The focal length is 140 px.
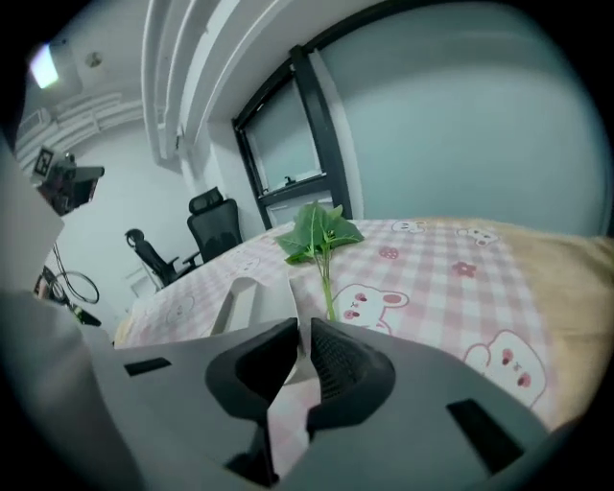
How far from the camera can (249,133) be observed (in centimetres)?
112.1

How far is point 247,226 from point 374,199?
1158 millimetres

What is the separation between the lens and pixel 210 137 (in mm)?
975

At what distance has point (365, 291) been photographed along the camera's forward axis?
0.565ft

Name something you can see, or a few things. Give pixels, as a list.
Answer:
- lid (279, 289)

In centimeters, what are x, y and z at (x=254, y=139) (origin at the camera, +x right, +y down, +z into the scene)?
(-47.7, -99.9, 113.4)

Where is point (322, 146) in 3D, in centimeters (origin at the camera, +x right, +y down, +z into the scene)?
(9.4, -54.6, 69.6)

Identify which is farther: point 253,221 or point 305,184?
point 253,221

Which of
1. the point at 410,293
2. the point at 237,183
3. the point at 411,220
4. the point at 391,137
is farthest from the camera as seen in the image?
the point at 237,183

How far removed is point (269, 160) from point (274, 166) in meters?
0.092

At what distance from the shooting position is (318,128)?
656 millimetres

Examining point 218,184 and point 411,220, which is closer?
point 411,220

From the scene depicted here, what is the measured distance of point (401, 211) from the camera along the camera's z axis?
67.2 centimetres

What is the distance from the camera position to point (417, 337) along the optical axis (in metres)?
0.098

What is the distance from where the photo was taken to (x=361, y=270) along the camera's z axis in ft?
0.686

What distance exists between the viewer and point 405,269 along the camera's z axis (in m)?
0.180

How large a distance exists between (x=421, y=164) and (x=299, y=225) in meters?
0.682

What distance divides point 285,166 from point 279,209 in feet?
1.382
